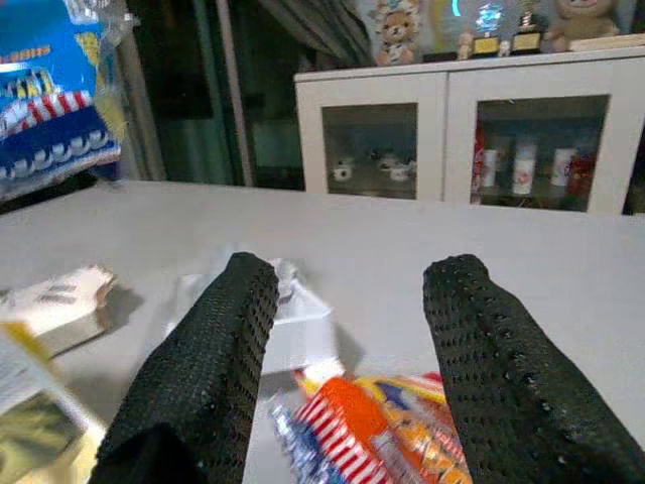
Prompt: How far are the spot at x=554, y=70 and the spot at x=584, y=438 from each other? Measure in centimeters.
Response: 96.5

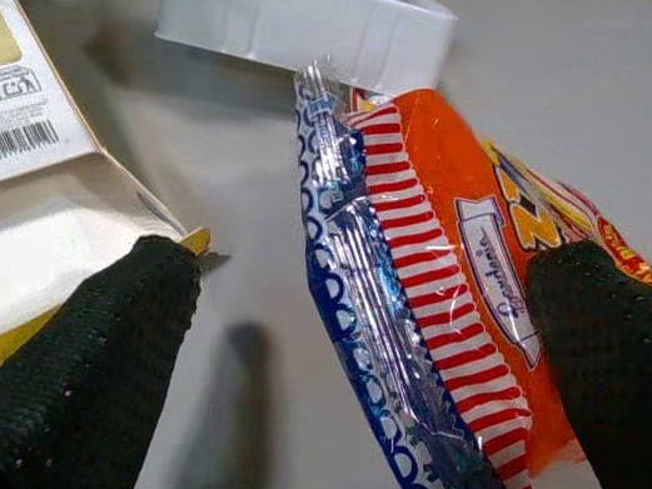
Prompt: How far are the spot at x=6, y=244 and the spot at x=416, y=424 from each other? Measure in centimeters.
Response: 10.2

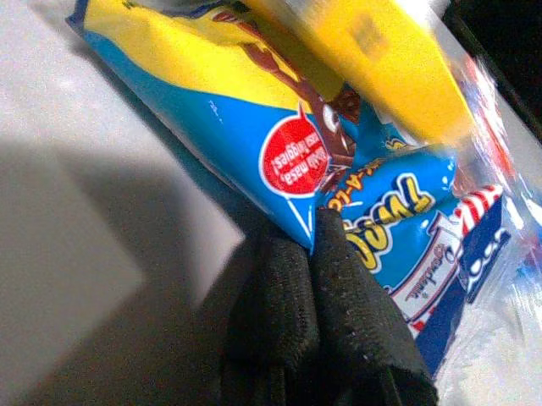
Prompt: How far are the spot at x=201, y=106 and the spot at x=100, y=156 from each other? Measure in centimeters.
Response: 2.9

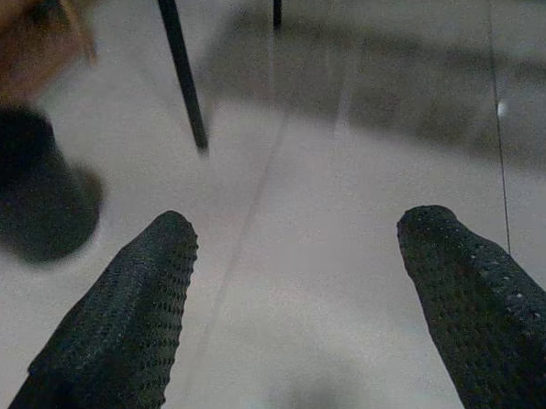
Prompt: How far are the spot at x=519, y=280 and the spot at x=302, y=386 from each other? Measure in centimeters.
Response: 70.6

